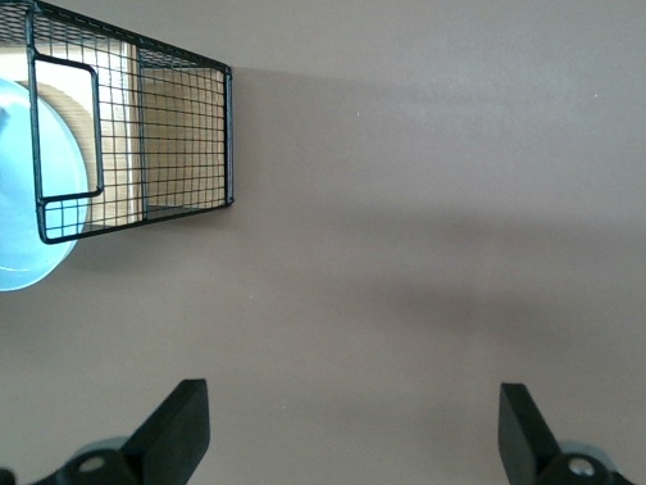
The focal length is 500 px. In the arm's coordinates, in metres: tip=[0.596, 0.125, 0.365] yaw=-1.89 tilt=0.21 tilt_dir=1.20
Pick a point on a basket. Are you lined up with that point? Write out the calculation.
Basket: pixel (132, 136)
Spot straight below the gripper: (450, 234)
Gap right in the picture ≈ -0.246 m
Gap up in the picture ≈ 0.100 m
Picture right, in the arm's axes = (cos(yaw), sin(yaw)) = (cos(-1.89), sin(-1.89)) = (-0.314, -0.949)
Picture up, in the arm's axes = (-sin(yaw), cos(yaw)) = (0.949, -0.314)
Move = gap right * picture right + gap up * picture up = -0.246 * (-0.314, -0.949) + 0.100 * (0.949, -0.314) = (0.172, 0.202) m
Target = tip + move = (0.596, 0.125) + (0.172, 0.202) = (0.768, 0.327) m
Length of the move = sqrt(0.172^2 + 0.202^2) = 0.265 m
Lined up (within 0.02 m)? 0.265 >= 0.02, so no
